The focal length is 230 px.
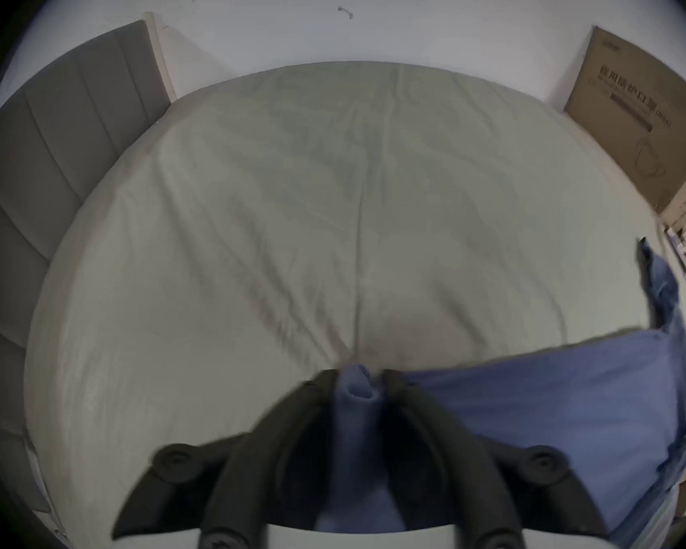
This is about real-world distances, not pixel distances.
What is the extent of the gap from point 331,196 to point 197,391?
6.60 inches

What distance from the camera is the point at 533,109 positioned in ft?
1.20

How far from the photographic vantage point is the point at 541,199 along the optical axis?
0.18 m

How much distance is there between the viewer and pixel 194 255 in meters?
0.16

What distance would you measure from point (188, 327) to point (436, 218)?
19.4cm

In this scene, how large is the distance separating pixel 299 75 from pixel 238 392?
608 mm

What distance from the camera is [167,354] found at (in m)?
0.12

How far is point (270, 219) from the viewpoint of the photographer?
16.9 cm

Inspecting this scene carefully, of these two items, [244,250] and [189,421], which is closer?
[189,421]

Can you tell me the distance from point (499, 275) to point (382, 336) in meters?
0.10

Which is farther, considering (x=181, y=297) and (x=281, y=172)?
(x=281, y=172)

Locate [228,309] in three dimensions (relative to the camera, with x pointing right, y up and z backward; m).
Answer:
(-0.072, -0.022, -0.135)

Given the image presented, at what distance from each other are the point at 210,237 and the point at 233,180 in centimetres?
7.0

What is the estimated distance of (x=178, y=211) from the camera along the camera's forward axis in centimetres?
18.3

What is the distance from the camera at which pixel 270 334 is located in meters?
0.13

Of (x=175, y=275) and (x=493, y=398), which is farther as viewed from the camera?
(x=175, y=275)

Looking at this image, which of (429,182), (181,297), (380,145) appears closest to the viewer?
(181,297)

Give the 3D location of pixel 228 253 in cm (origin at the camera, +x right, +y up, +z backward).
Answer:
(-8.3, 1.5, -15.5)

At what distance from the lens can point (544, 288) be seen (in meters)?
0.13

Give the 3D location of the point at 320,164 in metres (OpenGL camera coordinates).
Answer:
(-0.022, 0.102, -0.201)

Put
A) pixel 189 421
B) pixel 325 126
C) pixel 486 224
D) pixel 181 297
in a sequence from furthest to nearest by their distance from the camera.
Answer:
pixel 325 126, pixel 486 224, pixel 181 297, pixel 189 421

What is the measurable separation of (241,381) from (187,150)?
0.31 m

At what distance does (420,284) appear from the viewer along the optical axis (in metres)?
0.14
